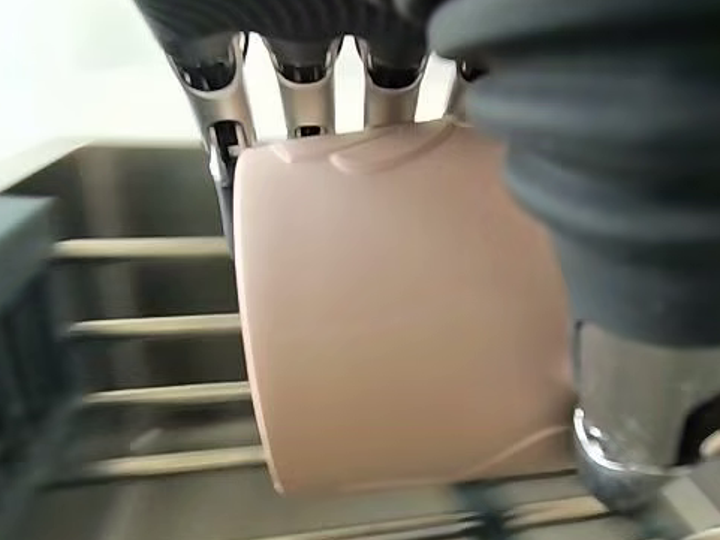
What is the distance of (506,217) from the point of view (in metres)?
0.087

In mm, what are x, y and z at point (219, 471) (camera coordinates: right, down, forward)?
(-45, 65, 153)

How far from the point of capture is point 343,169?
0.097 metres

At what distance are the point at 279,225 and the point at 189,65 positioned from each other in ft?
0.166

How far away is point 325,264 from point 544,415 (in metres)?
0.048

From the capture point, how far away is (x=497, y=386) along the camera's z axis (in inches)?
3.22

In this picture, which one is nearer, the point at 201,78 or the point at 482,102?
the point at 482,102

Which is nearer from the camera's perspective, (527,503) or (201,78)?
(201,78)

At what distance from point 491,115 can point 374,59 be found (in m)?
0.064

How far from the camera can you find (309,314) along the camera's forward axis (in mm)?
83

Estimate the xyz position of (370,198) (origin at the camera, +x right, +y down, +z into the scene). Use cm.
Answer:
(0.2, -1.4, 9.2)

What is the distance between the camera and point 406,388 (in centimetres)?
8.2

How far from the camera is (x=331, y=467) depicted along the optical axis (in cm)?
9.1

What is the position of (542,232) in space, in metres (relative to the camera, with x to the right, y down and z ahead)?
(0.034, -0.007, 0.085)

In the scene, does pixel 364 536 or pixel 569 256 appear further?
pixel 364 536

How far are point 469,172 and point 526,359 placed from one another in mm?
38

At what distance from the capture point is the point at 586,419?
70mm

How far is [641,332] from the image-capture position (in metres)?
0.057

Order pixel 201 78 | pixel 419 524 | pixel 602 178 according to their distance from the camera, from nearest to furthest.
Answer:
pixel 602 178, pixel 201 78, pixel 419 524

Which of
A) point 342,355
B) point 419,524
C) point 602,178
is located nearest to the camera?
point 602,178

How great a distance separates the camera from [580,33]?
0.047 metres

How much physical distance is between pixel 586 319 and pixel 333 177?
5.5 centimetres
